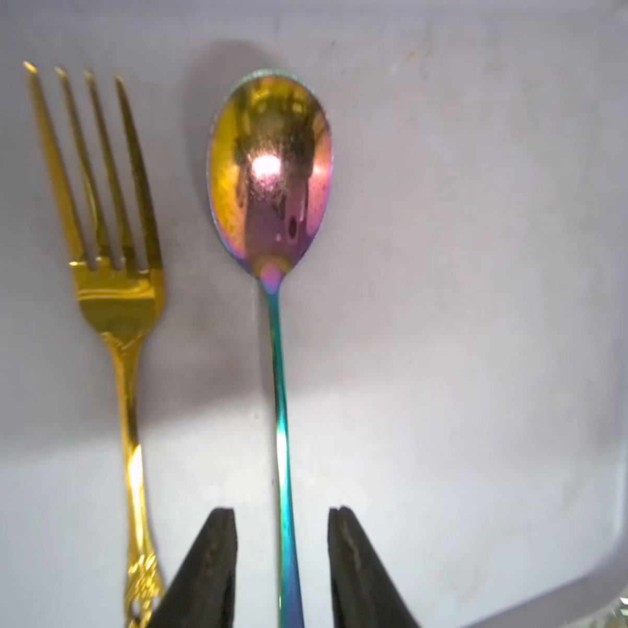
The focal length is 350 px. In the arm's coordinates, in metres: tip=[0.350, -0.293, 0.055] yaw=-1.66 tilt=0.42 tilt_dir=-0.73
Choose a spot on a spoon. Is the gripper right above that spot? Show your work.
Spoon: at (269, 145)
Spot straight below the gripper: (261, 455)
Gap right in the image ≈ -0.001 m
Gap up in the image ≈ 0.095 m
Image right, in the arm's axes = (cos(yaw), sin(yaw)) = (cos(-1.66), sin(-1.66)) = (-0.089, -0.996)
Image up, in the arm's axes = (-sin(yaw), cos(yaw)) = (0.996, -0.089)
Move = gap right × image right + gap up × image up = -0.001 × (-0.089, -0.996) + 0.095 × (0.996, -0.089) = (0.095, -0.007) m
Goal = tip + move = (0.350, -0.293) + (0.095, -0.007) = (0.445, -0.300) m
Length of the move = √(0.095² + (-0.007)²) = 0.095 m
Lined up (within 0.02 m)? 0.095 ≥ 0.02, so no
